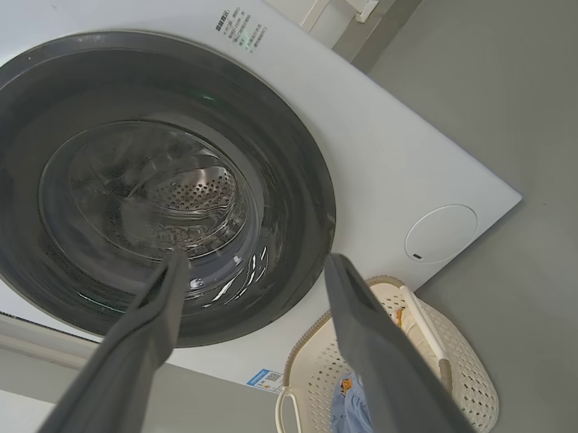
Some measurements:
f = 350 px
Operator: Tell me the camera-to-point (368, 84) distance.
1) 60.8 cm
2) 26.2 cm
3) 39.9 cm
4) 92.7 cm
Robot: 3)
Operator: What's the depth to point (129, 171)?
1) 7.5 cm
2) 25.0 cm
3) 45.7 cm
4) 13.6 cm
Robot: 3)
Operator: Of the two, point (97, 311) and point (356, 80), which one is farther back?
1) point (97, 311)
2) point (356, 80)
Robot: 1)
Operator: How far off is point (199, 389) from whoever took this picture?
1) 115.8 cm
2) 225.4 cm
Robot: 1)
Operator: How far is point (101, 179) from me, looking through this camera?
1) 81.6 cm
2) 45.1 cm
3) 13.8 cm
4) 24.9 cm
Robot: 2)
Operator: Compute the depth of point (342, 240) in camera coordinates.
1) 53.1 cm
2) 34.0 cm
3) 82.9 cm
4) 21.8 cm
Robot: 1)
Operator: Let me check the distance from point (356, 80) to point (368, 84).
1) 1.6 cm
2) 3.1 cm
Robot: 1)
